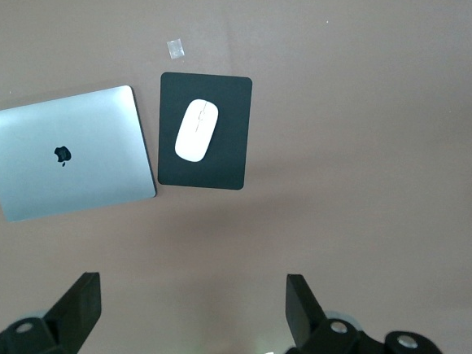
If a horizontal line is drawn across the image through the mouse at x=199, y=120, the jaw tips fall below it.
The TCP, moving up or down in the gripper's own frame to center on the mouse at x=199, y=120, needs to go 10.2 cm up.
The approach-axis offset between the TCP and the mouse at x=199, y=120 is 41.5 cm.
